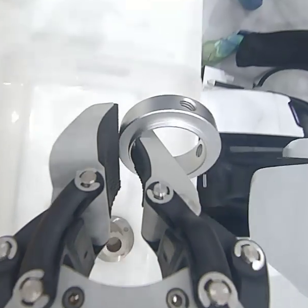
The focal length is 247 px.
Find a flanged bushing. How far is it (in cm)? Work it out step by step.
Location: (125, 236)
Edges: (111, 261), (126, 220)
Size in pixels = sqrt((126 - 111)^2 + (261 - 220)^2) = 44 px
Real size ≈ 5.1 cm
Depth = focal length * real size / size in pixels = 247 * 5.1 / 44 = 28.6 cm
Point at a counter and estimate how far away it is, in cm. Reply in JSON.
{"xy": [93, 34], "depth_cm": 33.0}
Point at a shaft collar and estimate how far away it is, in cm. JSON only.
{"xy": [159, 109], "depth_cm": 11.3}
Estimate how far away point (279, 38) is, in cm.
85.8
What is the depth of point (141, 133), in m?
0.117
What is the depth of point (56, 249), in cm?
7.0
